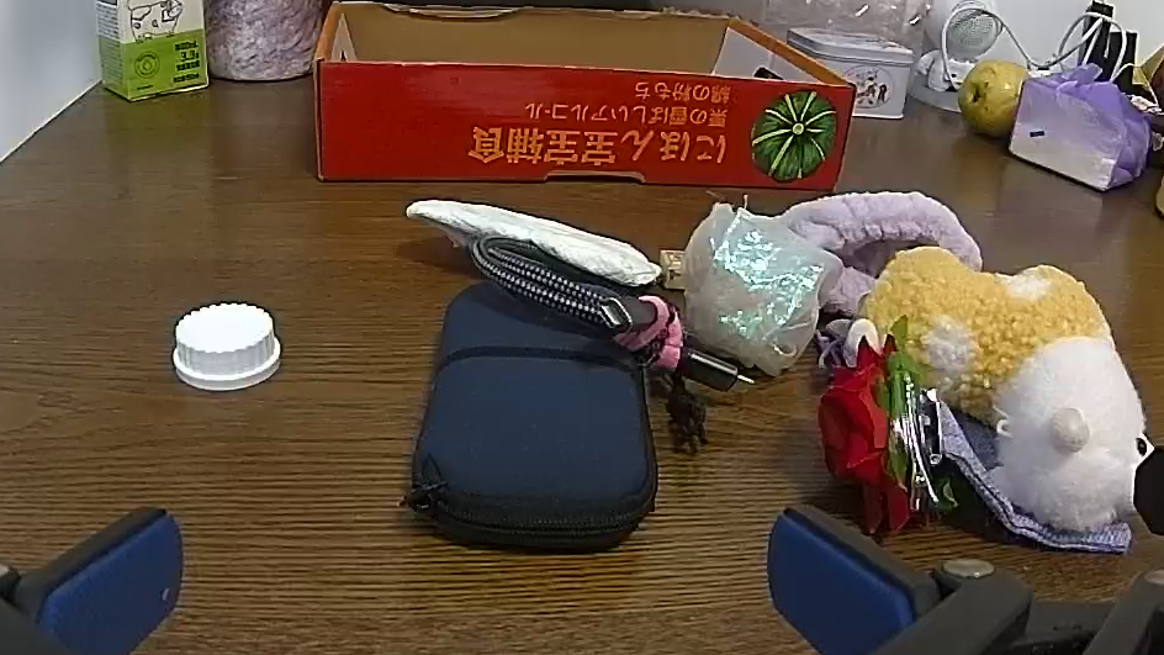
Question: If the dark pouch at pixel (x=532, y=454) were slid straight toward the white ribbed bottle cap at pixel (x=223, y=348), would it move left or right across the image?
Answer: Left

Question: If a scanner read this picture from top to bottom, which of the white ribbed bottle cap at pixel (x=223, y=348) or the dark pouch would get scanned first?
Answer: The white ribbed bottle cap

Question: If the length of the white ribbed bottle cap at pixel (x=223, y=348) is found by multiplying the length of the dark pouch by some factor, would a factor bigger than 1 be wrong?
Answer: Yes

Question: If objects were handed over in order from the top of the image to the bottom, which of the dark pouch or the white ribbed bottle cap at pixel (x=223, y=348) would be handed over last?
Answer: The dark pouch

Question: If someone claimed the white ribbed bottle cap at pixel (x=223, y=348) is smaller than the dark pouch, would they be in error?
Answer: No

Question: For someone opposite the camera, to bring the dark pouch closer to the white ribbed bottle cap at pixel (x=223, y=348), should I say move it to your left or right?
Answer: Right

